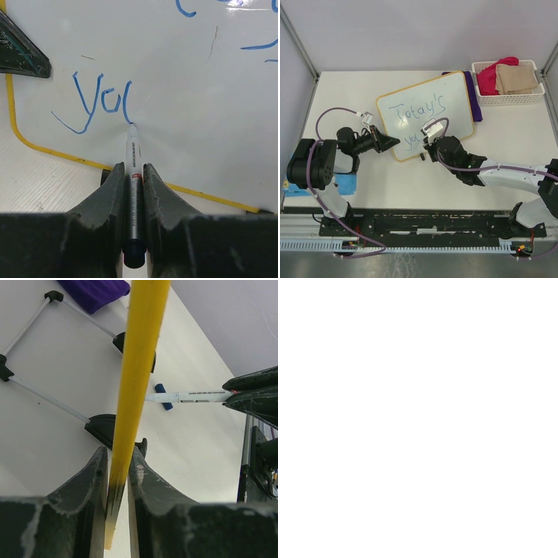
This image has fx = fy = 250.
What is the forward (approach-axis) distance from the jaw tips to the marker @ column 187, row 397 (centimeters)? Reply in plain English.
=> Looking down the gripper's axis, the fingertips are behind the marker @ column 187, row 397 by 7.2 centimetres.
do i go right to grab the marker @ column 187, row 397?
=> yep
